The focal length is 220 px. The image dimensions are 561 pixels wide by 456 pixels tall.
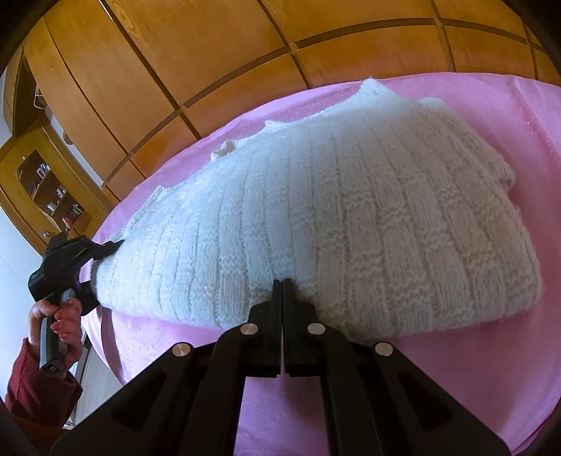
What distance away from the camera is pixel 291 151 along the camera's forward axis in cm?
15.4

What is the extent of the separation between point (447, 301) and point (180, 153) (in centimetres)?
77.3

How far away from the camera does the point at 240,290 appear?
116 mm

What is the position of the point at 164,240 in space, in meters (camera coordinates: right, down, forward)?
(-0.101, 0.004, 0.172)

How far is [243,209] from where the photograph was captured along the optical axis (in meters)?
0.14

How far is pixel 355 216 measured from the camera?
0.348ft

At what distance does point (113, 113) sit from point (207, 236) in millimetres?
857

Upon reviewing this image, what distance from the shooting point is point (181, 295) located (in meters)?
0.13

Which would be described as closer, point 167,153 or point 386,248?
point 386,248

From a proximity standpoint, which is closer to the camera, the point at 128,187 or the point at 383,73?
the point at 383,73

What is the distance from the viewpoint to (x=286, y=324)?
80 mm

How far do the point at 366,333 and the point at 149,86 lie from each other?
796 mm

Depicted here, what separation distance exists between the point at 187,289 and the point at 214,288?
0.03 m

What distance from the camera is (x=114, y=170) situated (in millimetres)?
792

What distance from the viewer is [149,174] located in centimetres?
78.9

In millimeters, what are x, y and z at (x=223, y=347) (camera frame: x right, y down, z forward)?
(-19, 38, 65)

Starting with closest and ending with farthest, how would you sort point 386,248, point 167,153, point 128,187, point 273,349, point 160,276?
point 273,349 < point 386,248 < point 160,276 < point 167,153 < point 128,187

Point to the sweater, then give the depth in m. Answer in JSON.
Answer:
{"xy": [350, 210], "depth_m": 0.108}
